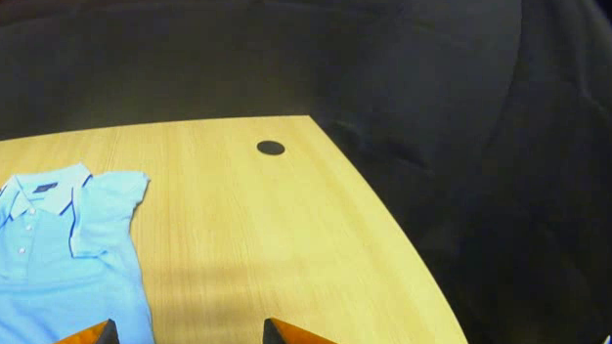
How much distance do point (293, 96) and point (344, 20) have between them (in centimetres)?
21.4

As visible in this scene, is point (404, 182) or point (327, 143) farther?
point (404, 182)

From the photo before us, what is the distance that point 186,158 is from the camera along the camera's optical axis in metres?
0.493

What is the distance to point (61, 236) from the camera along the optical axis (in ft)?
0.959

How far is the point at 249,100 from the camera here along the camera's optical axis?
61.9cm

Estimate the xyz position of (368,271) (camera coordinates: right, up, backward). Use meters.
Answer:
(0.084, -0.132, -0.367)

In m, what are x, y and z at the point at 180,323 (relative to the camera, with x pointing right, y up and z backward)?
(-0.110, -0.169, -0.254)

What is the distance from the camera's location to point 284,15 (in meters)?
0.503

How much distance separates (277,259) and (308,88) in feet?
1.389

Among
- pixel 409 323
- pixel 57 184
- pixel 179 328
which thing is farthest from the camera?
pixel 57 184

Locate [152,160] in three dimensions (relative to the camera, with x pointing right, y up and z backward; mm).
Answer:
(-251, 24, -472)

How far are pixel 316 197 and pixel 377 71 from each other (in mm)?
358

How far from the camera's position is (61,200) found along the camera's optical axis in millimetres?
337

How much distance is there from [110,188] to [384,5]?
62.7cm

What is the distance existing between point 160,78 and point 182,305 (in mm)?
453

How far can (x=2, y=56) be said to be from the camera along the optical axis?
32.9 cm

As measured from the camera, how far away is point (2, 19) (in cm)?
28.4

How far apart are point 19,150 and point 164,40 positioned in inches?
15.23

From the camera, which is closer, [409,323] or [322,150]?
[409,323]

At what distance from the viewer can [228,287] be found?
1.001 ft

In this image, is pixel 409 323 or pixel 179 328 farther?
pixel 409 323

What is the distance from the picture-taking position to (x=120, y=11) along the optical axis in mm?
390

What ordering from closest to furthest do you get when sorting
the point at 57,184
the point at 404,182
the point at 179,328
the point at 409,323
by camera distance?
the point at 179,328
the point at 409,323
the point at 57,184
the point at 404,182
